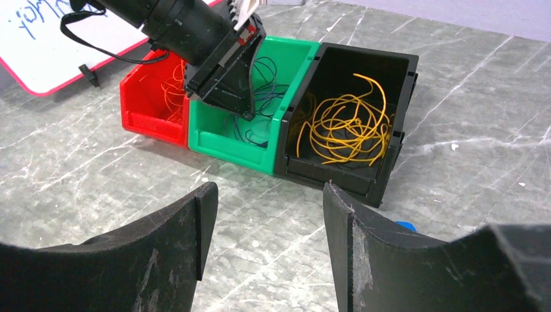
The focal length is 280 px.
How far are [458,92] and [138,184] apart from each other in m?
0.460

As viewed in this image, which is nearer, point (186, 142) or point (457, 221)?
point (457, 221)

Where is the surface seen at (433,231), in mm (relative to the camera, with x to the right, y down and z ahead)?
(160, 80, 293)

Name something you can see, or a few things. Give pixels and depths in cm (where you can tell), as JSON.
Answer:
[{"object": "orange cable", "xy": [172, 91]}, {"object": "red bin", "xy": [146, 107], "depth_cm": 41.8}]

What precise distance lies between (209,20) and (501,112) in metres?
0.375

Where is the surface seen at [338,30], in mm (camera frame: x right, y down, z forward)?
(106, -227, 512)

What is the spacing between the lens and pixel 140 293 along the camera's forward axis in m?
0.069

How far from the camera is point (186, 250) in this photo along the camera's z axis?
0.102 meters

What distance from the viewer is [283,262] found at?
0.296m

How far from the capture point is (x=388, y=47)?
46.6cm

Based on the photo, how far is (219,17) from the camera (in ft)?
0.871

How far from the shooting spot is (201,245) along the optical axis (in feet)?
0.399

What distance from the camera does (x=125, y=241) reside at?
0.072 metres

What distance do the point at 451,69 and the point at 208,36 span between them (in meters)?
0.360

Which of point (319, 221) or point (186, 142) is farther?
point (186, 142)

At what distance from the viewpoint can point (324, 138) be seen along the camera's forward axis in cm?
35.4

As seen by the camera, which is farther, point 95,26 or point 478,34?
point 95,26

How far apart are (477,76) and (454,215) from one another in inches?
9.07
